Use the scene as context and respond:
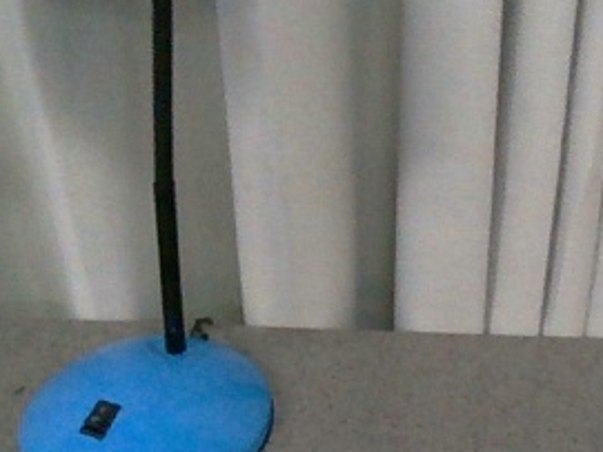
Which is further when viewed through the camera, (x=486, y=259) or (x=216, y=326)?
(x=216, y=326)

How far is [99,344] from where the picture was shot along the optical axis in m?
0.595

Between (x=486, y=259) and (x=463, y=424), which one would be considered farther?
(x=486, y=259)

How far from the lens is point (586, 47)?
466 mm

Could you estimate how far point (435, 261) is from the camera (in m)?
0.556

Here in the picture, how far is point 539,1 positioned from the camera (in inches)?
17.96

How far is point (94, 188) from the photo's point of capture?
56.9cm

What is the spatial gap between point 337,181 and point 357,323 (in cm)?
11.8

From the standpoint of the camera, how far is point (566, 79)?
1.562ft

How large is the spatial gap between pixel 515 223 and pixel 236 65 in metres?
0.189

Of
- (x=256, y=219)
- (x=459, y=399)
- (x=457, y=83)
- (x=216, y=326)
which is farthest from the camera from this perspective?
(x=216, y=326)

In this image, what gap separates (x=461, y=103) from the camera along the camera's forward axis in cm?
49.1

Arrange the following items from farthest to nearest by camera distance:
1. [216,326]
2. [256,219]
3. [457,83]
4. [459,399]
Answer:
[216,326]
[256,219]
[459,399]
[457,83]

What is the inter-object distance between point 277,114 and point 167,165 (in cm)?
7.8

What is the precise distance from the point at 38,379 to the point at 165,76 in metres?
0.225

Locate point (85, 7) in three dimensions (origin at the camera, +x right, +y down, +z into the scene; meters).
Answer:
(-0.118, -0.120, 0.517)

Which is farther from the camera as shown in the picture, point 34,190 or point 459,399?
point 34,190

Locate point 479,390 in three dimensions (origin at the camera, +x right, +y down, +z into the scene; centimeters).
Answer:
(10.8, 10.0, 52.6)

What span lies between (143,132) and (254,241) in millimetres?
95

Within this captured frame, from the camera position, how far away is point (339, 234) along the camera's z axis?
0.568m

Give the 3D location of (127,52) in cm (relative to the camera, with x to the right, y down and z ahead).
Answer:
(-9.9, -10.0, 53.6)

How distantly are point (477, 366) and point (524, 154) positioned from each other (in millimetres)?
138

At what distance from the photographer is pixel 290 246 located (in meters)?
0.564
